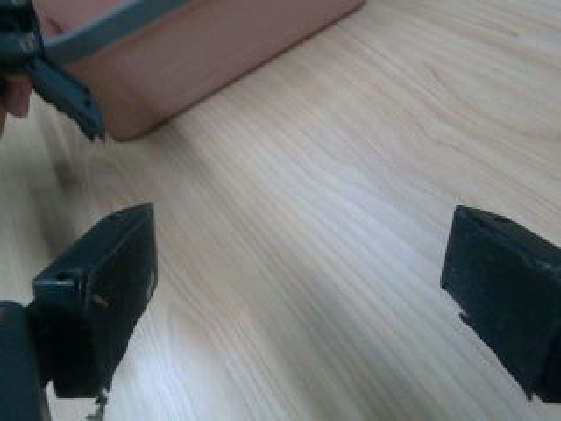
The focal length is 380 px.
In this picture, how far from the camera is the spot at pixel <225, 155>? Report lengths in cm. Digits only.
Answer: 25.4
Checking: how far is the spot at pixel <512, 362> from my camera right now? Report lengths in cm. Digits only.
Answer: 7.7
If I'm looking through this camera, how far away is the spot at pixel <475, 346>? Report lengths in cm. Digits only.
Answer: 16.4
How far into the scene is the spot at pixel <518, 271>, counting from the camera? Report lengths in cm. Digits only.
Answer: 7.5
